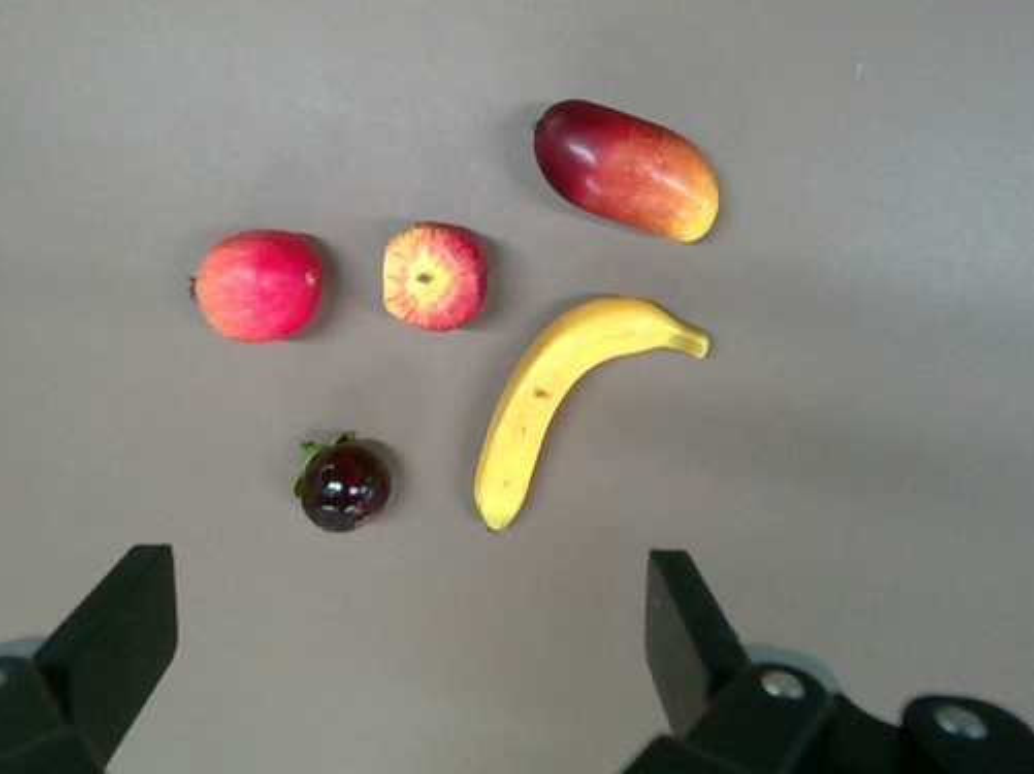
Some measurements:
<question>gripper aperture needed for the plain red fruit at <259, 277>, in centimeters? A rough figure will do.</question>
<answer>about 8 cm</answer>
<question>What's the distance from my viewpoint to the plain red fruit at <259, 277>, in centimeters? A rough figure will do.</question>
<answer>about 50 cm</answer>
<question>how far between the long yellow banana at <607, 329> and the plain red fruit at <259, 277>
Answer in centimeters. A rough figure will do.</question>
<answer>about 22 cm</answer>
